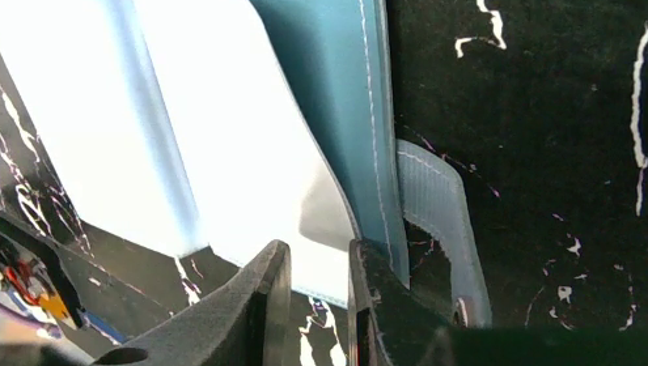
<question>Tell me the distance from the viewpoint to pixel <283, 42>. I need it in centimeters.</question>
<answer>about 12.5 cm</answer>
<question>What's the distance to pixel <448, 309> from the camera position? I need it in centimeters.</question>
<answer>about 14.4 cm</answer>
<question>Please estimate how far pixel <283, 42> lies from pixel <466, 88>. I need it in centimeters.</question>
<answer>about 4.2 cm</answer>
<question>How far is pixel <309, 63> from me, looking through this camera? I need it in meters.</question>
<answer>about 0.124 m</answer>
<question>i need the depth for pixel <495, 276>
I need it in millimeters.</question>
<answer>about 130 mm</answer>
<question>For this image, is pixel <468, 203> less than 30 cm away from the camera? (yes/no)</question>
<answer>yes</answer>
